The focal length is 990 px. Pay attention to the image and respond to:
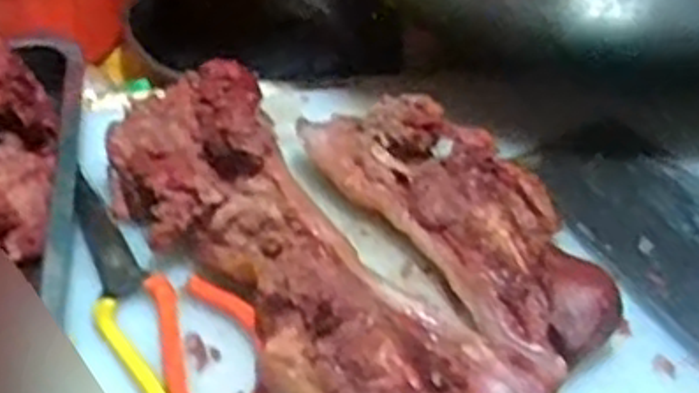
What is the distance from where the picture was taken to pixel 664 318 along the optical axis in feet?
1.763

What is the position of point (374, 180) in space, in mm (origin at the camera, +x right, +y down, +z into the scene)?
(14, -9, 584)

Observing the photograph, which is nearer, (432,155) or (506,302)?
(506,302)

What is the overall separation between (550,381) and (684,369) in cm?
10.1

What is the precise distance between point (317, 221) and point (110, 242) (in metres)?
0.123

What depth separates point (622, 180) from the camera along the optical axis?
60.0 centimetres

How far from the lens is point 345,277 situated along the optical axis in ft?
1.707

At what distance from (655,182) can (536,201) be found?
0.280ft

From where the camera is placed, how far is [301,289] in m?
0.482

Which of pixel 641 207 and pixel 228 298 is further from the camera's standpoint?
pixel 641 207

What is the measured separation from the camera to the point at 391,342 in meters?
0.478

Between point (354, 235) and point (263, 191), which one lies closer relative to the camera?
point (263, 191)

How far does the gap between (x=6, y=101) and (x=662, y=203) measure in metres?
0.388

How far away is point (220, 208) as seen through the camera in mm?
518

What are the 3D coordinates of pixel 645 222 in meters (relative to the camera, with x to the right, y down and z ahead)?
(0.172, 0.015, 0.586)

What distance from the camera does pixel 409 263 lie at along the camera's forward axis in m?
0.567

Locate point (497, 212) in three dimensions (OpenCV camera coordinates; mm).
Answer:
(81, 9, 548)

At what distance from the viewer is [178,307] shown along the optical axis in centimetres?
53.5

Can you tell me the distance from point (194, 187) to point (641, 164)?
0.272 meters

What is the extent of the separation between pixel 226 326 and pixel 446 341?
118mm

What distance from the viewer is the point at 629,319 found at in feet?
1.776
